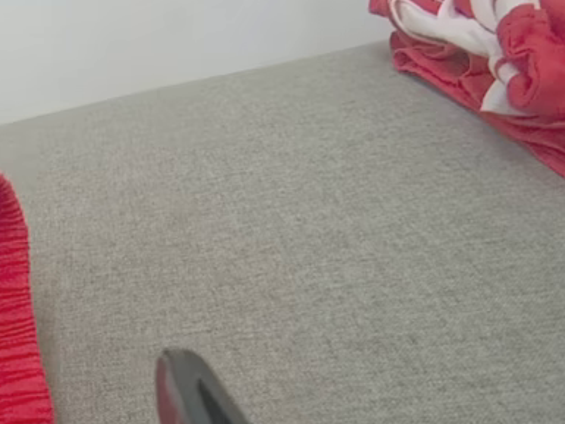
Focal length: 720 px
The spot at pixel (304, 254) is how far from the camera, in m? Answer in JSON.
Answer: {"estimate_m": 0.263}
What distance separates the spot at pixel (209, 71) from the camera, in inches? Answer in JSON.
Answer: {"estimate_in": 25.0}
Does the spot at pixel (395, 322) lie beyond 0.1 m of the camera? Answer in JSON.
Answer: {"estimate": true}
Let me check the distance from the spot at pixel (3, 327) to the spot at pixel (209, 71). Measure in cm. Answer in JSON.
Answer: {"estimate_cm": 45.9}
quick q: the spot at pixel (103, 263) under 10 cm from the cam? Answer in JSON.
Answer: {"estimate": false}
